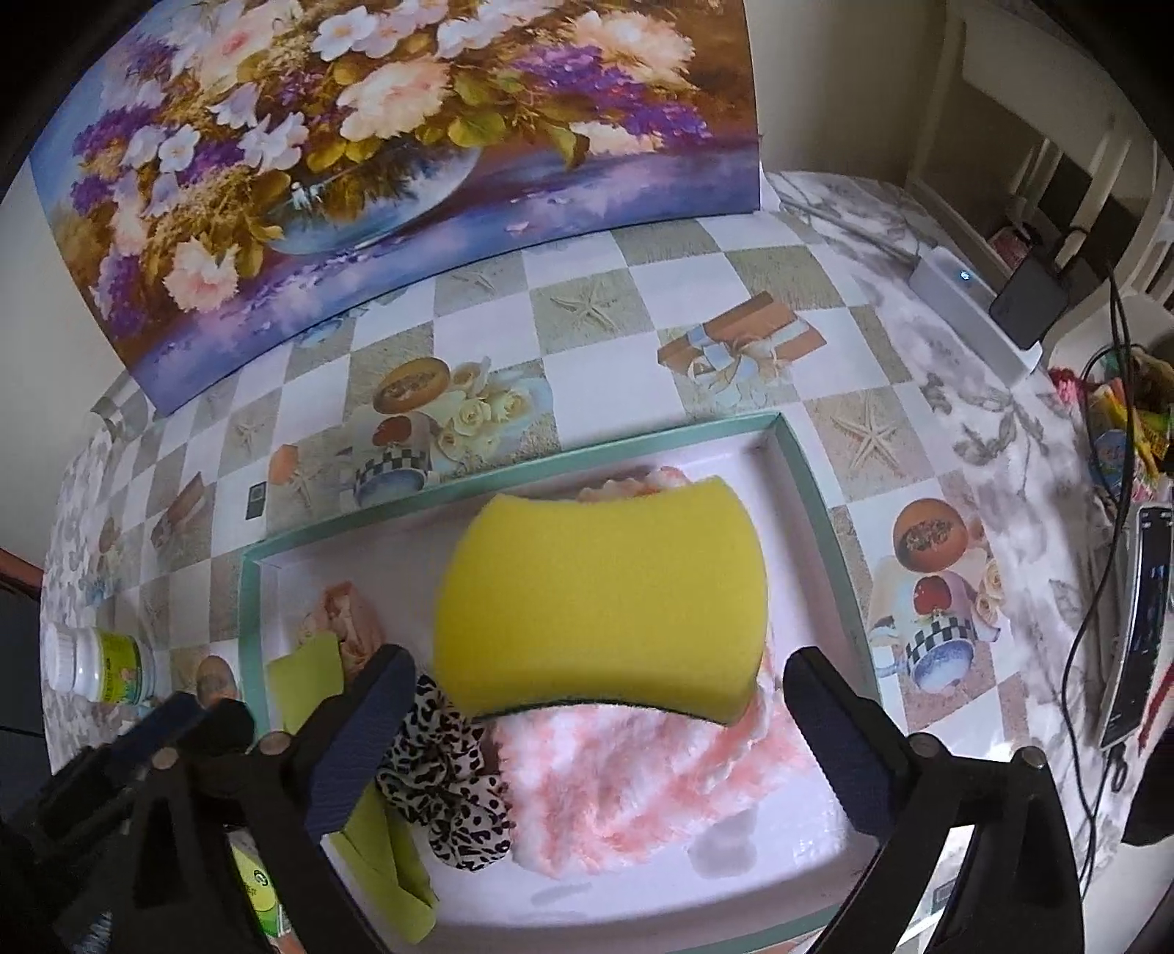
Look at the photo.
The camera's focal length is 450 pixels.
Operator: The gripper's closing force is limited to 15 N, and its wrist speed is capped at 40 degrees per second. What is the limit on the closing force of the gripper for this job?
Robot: The closing force of the gripper is limited to 15 N.
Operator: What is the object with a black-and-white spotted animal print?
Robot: It is a fabric scrunchie.
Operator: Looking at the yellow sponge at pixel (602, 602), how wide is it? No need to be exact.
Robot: 6cm
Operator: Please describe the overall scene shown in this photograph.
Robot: A shallow tray with a green rim rests on a table covered with a patterned cloth, and it holds a yellow sponge, a fluffy pink and white cloth, a spotted scrunchie and a green cloth. A large floral painting stands at the back of the table, while cables and electronic items lie to the right. Dark gripper jaws extend into the view from the lower edge.
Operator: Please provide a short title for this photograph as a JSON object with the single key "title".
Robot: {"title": "Gripper Above a Tray of Soft Household Items"}
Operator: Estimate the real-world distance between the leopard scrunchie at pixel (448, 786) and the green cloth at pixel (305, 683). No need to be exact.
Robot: 8cm
